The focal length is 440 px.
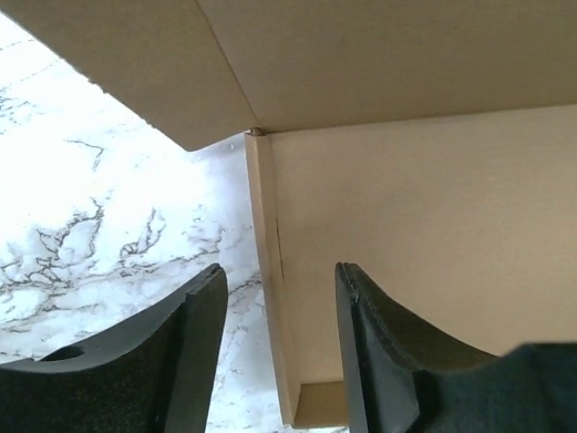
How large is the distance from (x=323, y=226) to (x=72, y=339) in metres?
0.131

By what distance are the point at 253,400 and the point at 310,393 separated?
0.102 ft

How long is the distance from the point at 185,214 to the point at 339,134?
8.1 cm

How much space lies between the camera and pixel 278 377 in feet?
0.666

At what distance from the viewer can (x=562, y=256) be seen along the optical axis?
0.206 meters

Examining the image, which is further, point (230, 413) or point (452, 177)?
point (230, 413)

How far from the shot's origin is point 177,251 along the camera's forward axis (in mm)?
208

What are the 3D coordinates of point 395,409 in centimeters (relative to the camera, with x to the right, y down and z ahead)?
(1.5, 2.7, 6.1)

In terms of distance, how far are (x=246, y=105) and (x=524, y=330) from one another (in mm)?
176

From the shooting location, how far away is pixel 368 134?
0.645 ft

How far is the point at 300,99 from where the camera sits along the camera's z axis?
14.7 centimetres

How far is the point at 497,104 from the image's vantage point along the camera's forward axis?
0.596ft

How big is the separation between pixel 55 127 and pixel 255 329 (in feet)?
0.431

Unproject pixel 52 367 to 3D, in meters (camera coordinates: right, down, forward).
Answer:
(-0.035, 0.022, 0.065)

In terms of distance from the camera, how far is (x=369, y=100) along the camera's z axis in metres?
0.157

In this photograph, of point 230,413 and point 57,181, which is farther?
point 230,413

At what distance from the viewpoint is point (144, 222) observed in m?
0.205

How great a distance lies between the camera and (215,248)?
0.210m

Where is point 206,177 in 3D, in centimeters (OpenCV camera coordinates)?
(-3.8, -1.8, 20.5)

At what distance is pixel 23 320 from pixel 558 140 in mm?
262
